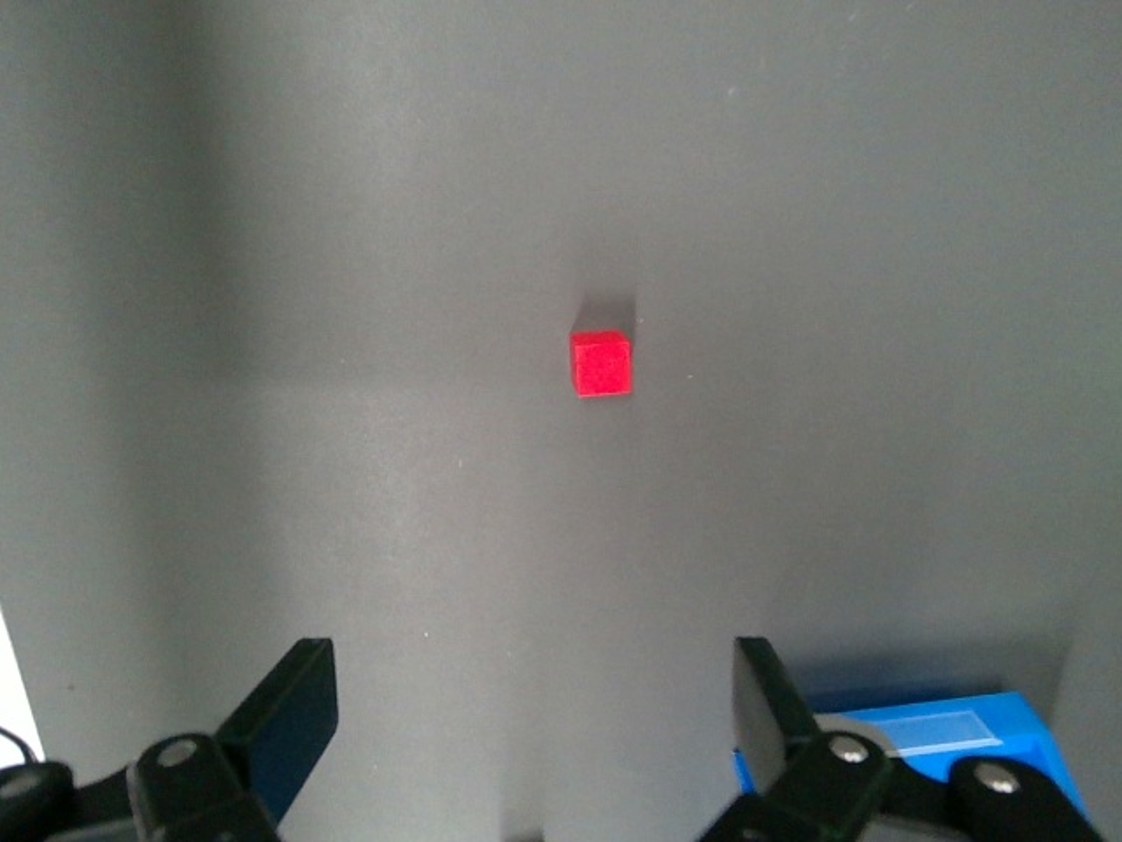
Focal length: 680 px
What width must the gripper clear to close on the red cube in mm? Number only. 38
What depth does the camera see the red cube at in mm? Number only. 437
